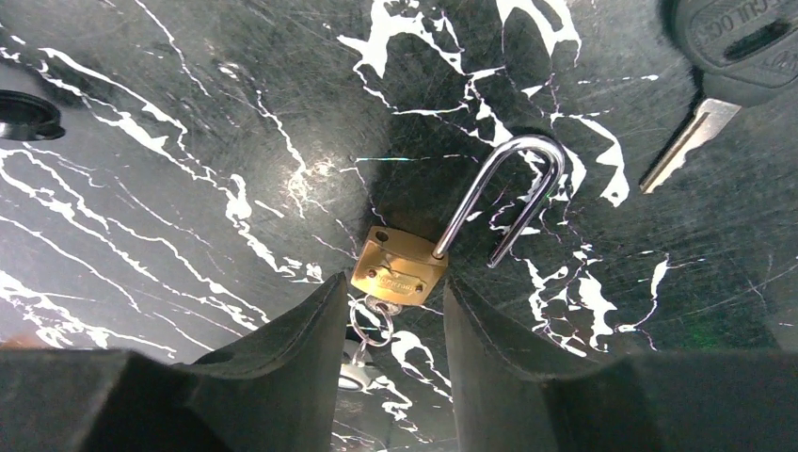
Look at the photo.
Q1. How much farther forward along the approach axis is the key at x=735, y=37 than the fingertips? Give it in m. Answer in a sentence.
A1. To be level with the key at x=735, y=37, the gripper must still advance 0.007 meters.

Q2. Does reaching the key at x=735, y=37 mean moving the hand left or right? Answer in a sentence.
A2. Horizontally, the key at x=735, y=37 is offset from the gripper to the right.

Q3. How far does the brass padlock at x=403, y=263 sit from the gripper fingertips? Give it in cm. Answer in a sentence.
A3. The straight-line distance between the gripper tips and the brass padlock at x=403, y=263 is 1.4 centimeters.

